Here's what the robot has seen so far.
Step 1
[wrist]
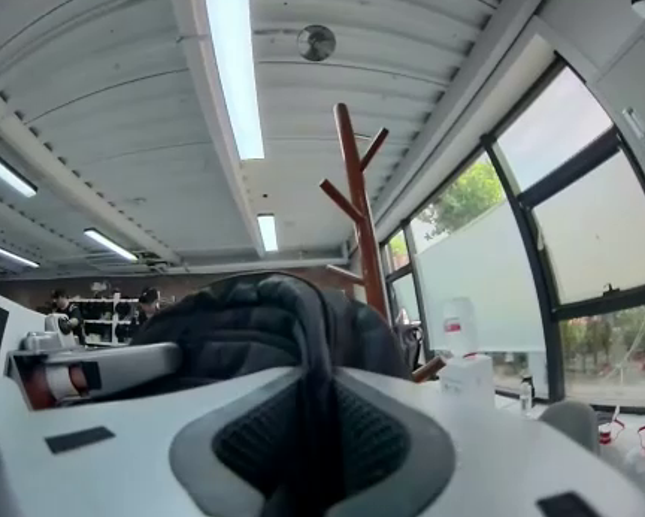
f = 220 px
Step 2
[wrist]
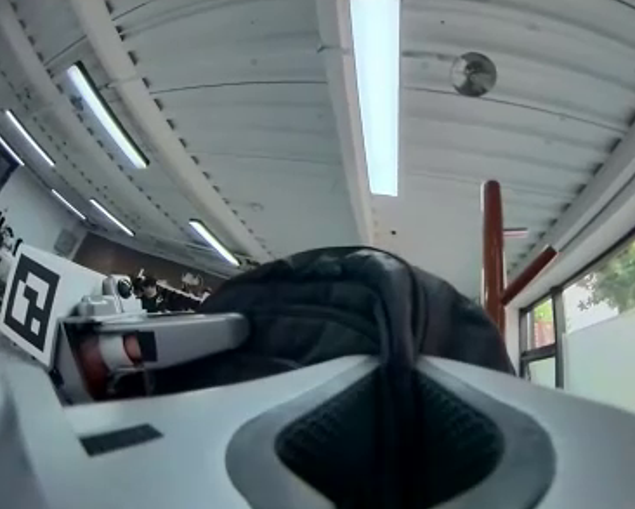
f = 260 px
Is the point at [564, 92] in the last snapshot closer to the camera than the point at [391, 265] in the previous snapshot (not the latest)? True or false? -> true
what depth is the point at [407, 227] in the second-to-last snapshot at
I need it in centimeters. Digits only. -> 331
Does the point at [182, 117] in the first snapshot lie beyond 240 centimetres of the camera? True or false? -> false
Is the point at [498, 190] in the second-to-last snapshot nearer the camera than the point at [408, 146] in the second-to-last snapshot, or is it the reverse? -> point at [498, 190] in the second-to-last snapshot
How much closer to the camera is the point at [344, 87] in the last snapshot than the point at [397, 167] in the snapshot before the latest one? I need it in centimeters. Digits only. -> 127
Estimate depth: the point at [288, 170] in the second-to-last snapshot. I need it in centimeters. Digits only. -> 248
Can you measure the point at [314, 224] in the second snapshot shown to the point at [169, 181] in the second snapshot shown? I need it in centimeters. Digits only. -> 211
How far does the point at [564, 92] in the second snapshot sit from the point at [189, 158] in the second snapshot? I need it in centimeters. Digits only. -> 349
